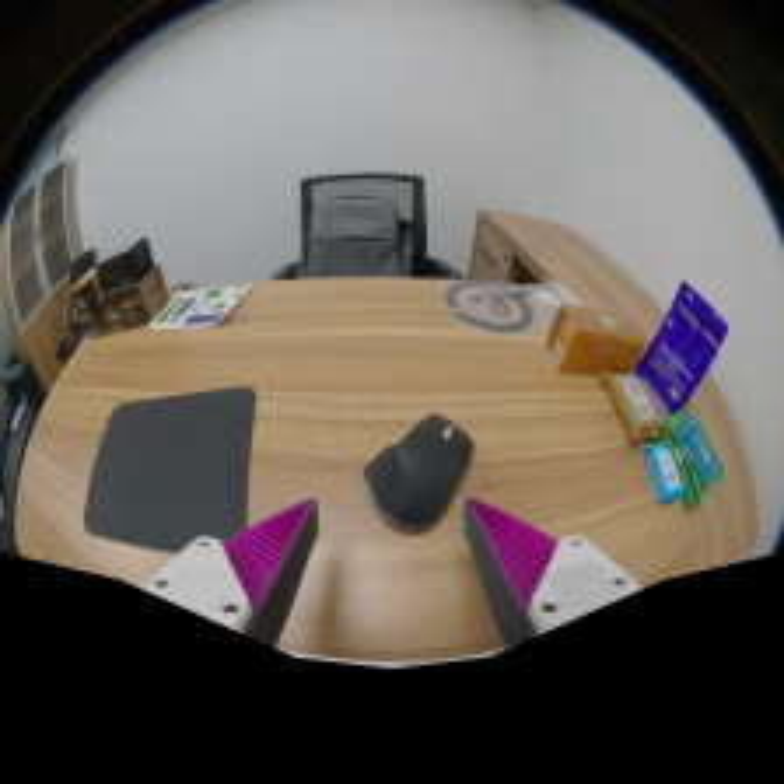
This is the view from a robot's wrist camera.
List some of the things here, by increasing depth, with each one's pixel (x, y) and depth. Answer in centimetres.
1. black computer mouse: [414, 481], 23.5 cm
2. black mouse pad: [169, 470], 26.0 cm
3. brown cardboard box: [582, 341], 35.2 cm
4. white printed booklet: [208, 306], 49.0 cm
5. black office chair: [330, 204], 78.2 cm

